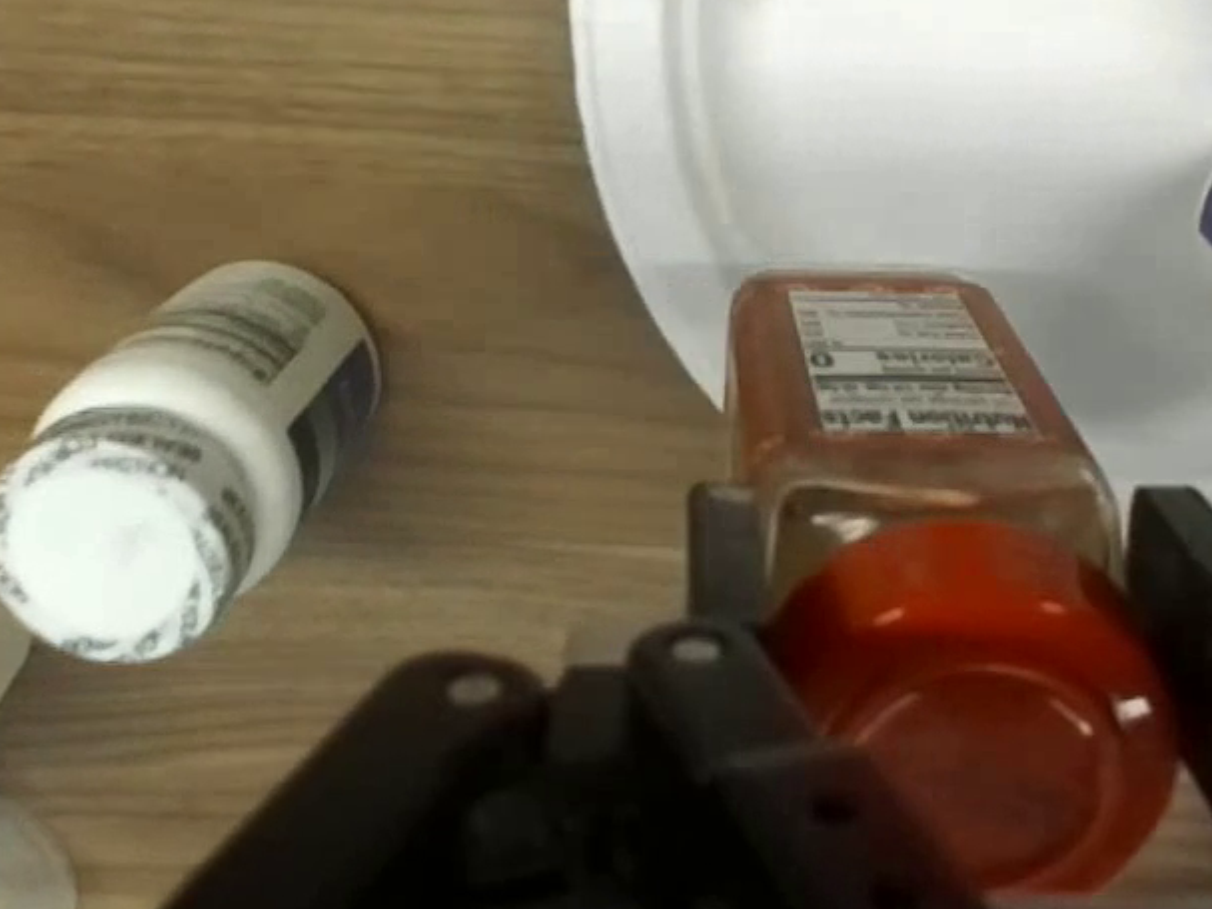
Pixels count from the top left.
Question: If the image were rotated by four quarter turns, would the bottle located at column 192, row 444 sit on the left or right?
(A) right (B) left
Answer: (B)

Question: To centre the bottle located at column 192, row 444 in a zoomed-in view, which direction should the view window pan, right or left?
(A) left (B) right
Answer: (A)

